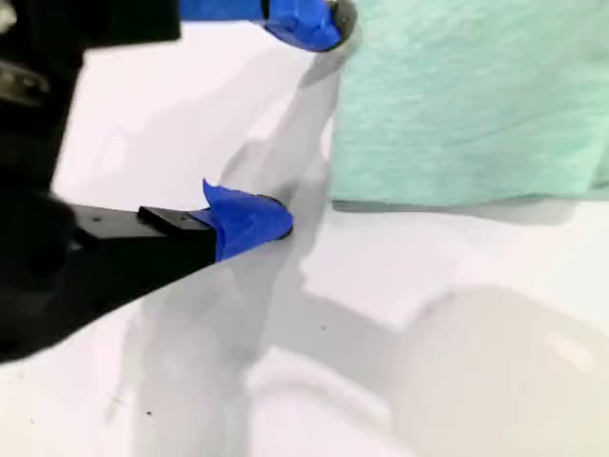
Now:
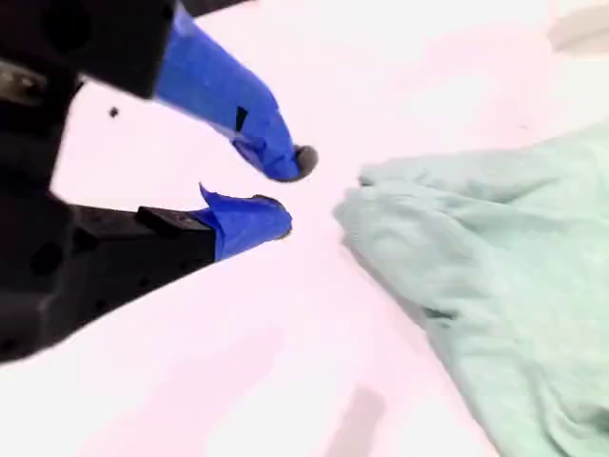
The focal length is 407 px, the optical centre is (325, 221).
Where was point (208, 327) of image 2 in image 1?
[255, 98]
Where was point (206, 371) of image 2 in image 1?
[261, 152]
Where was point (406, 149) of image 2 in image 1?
out of view
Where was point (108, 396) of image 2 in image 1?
[151, 191]
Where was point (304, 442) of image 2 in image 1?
[419, 223]
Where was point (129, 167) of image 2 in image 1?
out of view
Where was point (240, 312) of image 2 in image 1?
[296, 71]
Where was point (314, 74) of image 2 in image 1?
out of view
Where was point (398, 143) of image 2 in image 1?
out of view
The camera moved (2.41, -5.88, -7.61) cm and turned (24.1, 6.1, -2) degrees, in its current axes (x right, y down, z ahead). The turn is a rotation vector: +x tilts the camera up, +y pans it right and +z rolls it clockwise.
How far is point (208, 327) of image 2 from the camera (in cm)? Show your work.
Match in image 1: (255, 98)
Lens distortion: too large to triangulate
Depth ≈ 27.4 cm
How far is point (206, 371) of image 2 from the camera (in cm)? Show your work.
Match in image 1: (261, 152)
Lens distortion: too large to triangulate
Depth ≈ 25.1 cm
